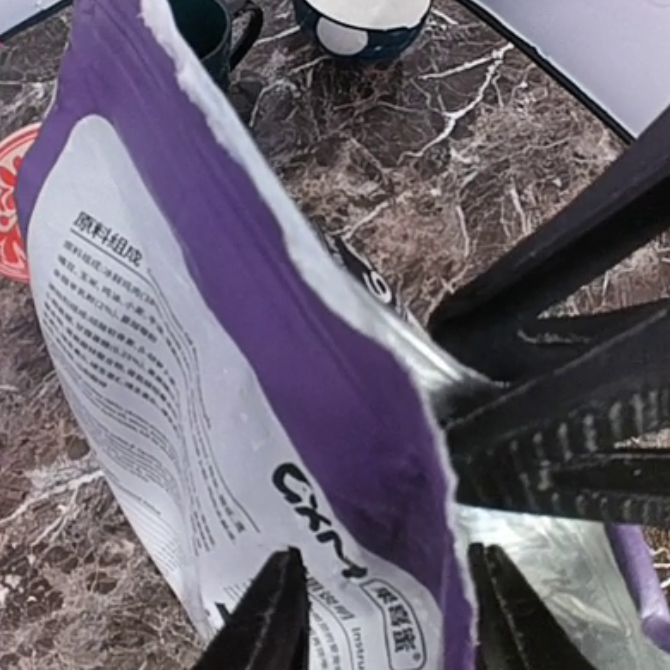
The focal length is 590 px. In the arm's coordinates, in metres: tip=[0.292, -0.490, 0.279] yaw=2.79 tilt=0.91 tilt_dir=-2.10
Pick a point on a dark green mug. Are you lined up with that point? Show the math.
Dark green mug: at (203, 18)
Going straight down, the gripper lands at: (293, 548)
Error right in the picture ≈ -0.088 m
Error up in the picture ≈ 0.339 m
Picture right, in the arm's axes = (cos(yaw), sin(yaw)) = (cos(2.79), sin(2.79)) = (-0.939, 0.344)
Picture up, in the arm's axes = (-sin(yaw), cos(yaw)) = (-0.344, -0.939)
Move = error right × picture right + error up × picture up = -0.088 × (-0.939, 0.344) + 0.339 × (-0.344, -0.939) = (-0.034, -0.349) m
Target = tip + move = (0.292, -0.490) + (-0.034, -0.349) = (0.258, -0.839) m
Length of the move = √((-0.034)² + (-0.349)²) = 0.351 m
Lined up (within 0.02 m)? 0.351 ≥ 0.02, so no
